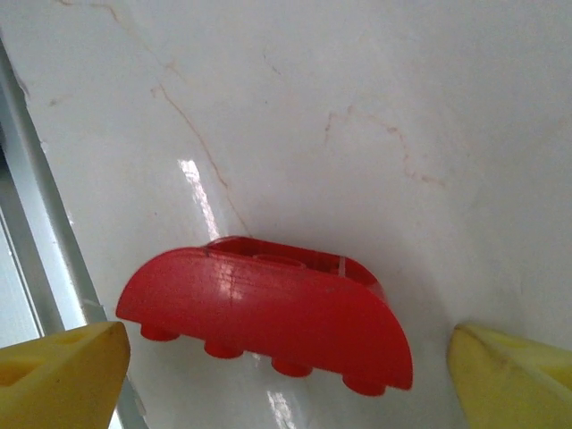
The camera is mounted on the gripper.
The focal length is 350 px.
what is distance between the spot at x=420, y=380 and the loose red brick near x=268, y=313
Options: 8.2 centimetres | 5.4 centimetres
5.4 centimetres
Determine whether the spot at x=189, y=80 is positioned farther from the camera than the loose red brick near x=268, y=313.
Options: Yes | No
Yes
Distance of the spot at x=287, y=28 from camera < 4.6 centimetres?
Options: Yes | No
No
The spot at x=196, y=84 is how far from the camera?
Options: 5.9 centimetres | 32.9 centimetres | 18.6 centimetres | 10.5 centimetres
10.5 centimetres
